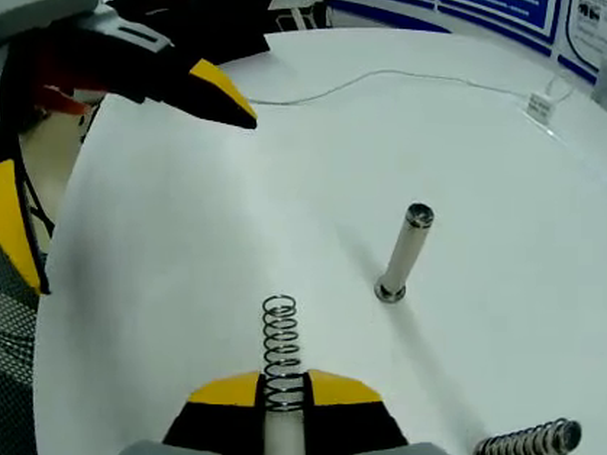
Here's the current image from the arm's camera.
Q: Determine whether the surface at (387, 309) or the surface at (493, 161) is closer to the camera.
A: the surface at (387, 309)
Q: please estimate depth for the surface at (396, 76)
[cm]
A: approximately 38.7 centimetres
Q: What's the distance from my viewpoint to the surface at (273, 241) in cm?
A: approximately 18.1 centimetres
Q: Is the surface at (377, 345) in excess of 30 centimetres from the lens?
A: no
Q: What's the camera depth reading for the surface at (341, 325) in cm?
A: approximately 14.4 centimetres
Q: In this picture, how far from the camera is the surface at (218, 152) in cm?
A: approximately 24.8 centimetres
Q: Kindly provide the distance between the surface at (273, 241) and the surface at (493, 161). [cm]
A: approximately 21.9 centimetres
